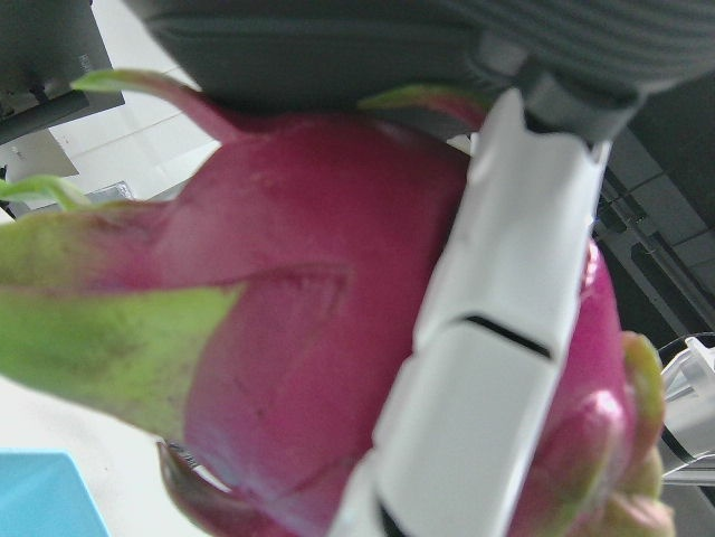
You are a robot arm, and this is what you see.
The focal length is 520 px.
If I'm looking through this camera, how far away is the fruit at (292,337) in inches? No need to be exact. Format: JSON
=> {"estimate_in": 4}
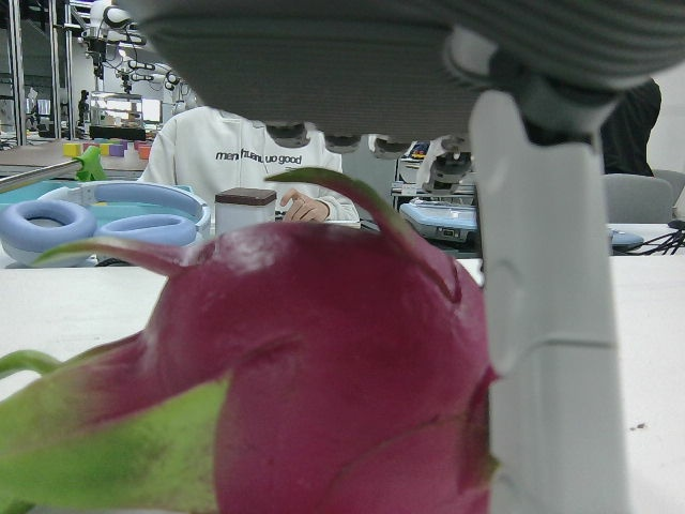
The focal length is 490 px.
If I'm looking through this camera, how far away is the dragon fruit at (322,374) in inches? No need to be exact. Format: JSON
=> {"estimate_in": 5}
